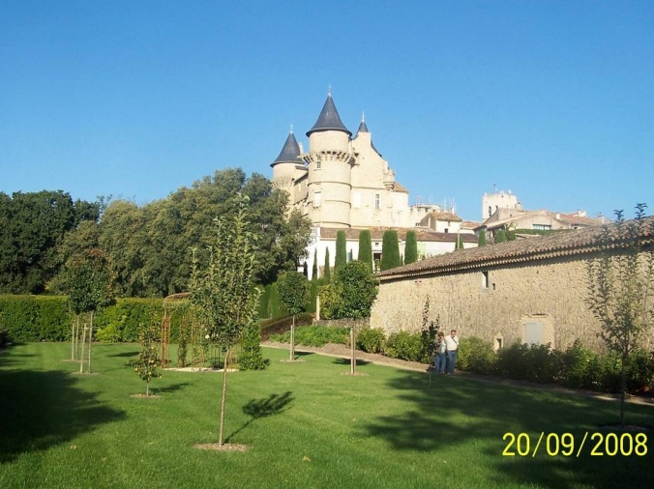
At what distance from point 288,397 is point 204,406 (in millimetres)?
2156

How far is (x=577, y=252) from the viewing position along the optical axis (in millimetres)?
20573

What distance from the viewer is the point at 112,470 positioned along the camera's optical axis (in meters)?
8.24

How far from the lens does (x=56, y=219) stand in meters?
64.6

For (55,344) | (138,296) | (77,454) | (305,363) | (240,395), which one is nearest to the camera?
(77,454)

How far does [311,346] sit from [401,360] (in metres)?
9.01

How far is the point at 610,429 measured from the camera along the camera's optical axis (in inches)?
424

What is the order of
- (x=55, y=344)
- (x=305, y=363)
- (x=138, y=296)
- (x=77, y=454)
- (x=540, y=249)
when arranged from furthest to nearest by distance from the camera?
(x=138, y=296) → (x=55, y=344) → (x=305, y=363) → (x=540, y=249) → (x=77, y=454)

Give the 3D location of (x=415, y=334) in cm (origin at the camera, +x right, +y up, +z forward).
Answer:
(367, -375, 2862)

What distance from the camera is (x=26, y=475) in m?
7.82

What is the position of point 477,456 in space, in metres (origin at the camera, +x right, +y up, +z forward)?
(2.01, -2.84, 9.20)

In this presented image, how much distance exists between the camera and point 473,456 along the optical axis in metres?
9.21

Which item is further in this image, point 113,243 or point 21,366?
point 113,243

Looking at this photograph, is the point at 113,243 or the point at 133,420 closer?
the point at 133,420

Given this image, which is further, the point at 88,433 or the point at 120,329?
the point at 120,329

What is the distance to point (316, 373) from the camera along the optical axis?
21621mm

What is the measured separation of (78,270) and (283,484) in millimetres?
15627

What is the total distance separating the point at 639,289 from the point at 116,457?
8678mm

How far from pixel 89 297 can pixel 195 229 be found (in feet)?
92.4

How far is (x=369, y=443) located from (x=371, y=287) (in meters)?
13.7

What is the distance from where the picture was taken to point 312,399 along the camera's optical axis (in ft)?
49.4

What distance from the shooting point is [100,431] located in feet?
35.2

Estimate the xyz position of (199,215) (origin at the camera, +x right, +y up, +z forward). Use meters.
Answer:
(-9.04, 2.09, 49.20)
